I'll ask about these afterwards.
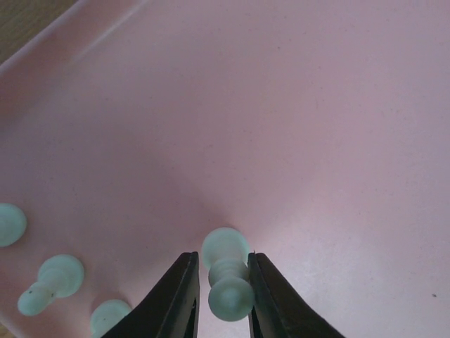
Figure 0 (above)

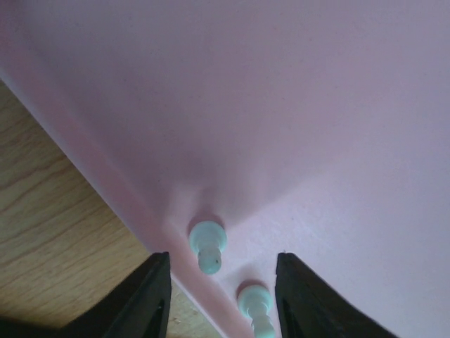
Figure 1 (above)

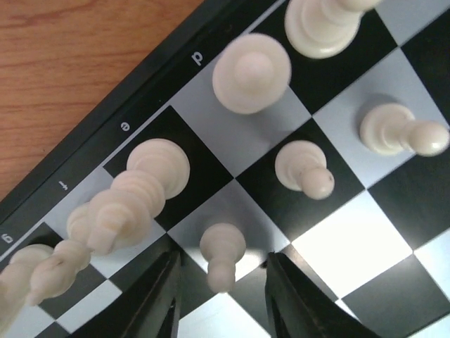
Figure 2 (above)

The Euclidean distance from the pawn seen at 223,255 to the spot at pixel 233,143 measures 35 mm.
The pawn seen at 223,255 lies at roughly 83 mm from the camera.
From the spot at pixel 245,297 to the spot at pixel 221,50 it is 87 mm.
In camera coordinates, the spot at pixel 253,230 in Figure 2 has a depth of 97 mm.
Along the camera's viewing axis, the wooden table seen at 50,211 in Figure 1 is 112 mm out.
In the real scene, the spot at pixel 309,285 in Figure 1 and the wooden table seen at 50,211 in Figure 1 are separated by 103 mm, point to point.
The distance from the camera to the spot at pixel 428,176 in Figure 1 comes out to 123 mm.
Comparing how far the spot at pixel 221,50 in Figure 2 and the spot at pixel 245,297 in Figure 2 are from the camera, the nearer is the spot at pixel 221,50 in Figure 2.
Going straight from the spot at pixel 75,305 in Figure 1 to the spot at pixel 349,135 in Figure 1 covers 142 mm.
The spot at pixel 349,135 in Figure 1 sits 114 mm from the camera.
